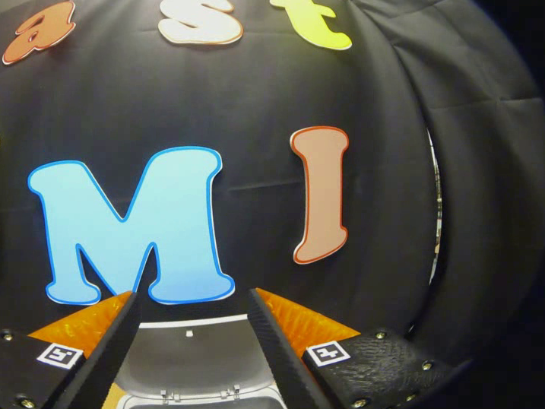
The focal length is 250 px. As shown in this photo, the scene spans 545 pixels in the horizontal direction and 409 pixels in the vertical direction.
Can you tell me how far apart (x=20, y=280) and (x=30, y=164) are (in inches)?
10.21

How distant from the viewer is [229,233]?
1.266 ft

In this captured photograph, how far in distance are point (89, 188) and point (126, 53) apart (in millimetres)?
301

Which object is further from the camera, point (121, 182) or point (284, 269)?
point (284, 269)

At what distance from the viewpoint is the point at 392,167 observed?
0.543m

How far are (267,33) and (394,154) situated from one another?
428mm

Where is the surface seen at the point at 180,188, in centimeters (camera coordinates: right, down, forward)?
(-13.8, -2.6, 34.4)

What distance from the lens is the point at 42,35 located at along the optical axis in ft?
0.685

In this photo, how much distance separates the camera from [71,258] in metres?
0.279

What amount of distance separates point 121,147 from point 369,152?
20.05 inches

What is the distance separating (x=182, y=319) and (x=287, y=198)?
0.314 metres

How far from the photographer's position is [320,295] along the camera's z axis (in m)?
0.526

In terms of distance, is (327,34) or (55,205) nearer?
(55,205)

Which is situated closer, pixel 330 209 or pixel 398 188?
pixel 330 209

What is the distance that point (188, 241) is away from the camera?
0.351m

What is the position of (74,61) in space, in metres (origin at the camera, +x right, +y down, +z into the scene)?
(-0.344, -0.316, 0.260)

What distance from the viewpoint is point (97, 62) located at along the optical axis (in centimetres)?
28.1

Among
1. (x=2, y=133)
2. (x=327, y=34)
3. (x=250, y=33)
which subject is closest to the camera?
(x=2, y=133)

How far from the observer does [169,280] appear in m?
0.342

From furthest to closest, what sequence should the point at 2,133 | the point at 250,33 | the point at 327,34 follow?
the point at 327,34
the point at 250,33
the point at 2,133

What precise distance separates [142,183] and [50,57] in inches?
15.07

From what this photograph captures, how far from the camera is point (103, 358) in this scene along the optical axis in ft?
0.198

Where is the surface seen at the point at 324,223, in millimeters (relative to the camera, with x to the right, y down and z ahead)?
(108, 42, 482)
